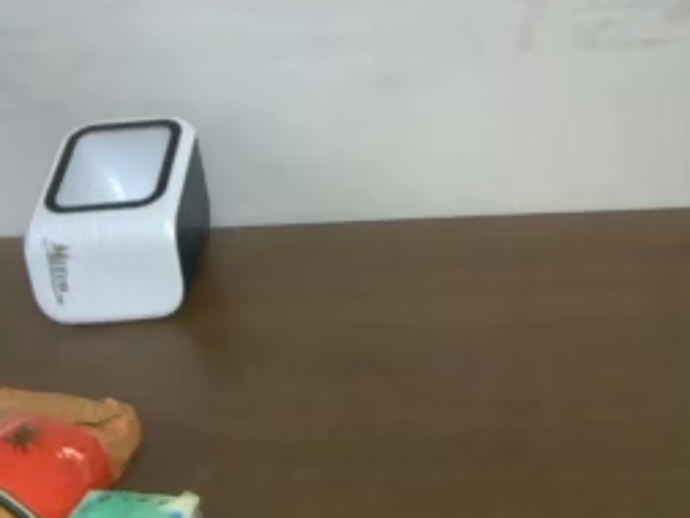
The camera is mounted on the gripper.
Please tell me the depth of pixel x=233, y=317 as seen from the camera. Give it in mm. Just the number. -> 543
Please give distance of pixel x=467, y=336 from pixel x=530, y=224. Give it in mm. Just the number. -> 154
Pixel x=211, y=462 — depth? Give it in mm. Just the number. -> 414
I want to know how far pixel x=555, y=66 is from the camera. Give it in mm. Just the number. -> 578
